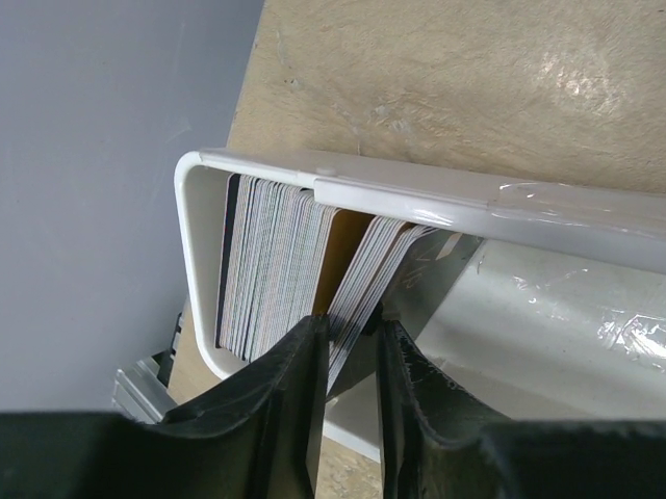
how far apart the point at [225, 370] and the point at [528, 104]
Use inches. approximately 6.3 inches
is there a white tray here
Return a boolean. true
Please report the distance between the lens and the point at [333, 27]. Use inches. approximately 7.2 inches
